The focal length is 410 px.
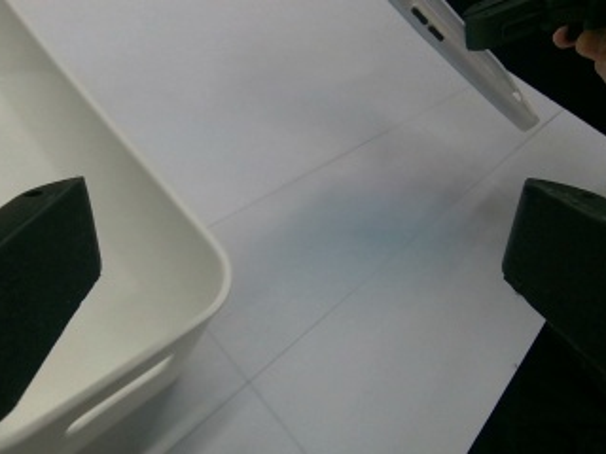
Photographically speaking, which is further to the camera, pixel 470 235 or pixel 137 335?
pixel 470 235

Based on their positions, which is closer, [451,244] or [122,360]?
[122,360]

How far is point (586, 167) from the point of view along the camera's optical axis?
1.615 feet

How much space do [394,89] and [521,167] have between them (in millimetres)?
155

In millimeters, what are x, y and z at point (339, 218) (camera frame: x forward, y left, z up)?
(311, -27, 6)

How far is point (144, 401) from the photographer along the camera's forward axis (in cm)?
19.2

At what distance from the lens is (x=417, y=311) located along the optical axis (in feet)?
0.93

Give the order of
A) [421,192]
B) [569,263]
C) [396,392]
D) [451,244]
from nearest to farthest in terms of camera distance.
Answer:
[569,263] < [396,392] < [451,244] < [421,192]

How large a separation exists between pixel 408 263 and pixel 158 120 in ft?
0.71

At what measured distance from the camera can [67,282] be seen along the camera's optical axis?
0.245ft

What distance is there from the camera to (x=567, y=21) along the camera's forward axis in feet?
0.84

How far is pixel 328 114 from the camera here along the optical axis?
385mm

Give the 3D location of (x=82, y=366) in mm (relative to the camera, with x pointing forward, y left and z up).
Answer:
(191, 107, -68)

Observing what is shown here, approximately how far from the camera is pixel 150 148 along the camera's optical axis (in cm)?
28.8

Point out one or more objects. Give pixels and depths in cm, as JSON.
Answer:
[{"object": "phone case", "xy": [480, 65], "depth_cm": 22.1}, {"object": "bin", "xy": [196, 235], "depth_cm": 15.2}]

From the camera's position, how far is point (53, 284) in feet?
0.23

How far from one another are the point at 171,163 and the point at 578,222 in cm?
25.9

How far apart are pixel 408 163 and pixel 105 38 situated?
0.29 metres
